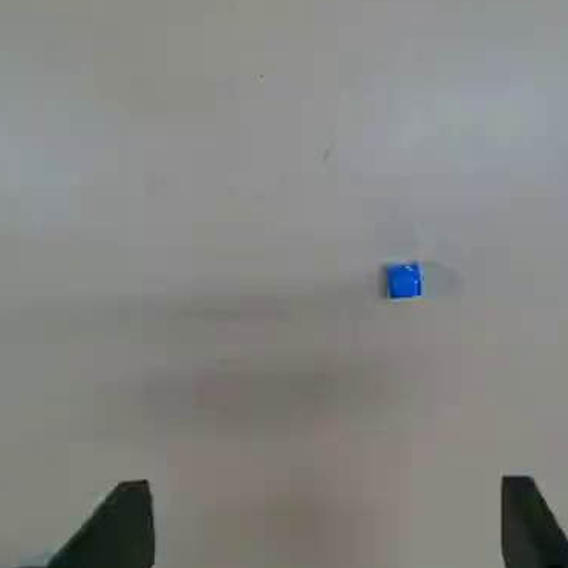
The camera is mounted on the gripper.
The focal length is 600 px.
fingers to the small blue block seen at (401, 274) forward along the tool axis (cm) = 42.8
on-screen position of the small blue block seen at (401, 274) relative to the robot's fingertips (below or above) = above
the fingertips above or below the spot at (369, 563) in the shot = above
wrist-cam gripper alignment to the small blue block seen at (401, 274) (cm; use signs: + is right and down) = [+4.3, -0.4]
